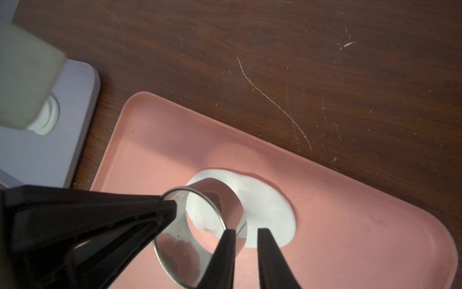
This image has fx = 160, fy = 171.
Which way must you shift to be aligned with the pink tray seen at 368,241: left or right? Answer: right
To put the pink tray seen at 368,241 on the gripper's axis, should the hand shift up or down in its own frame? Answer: down
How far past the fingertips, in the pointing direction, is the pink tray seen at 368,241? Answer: 4.1 centimetres
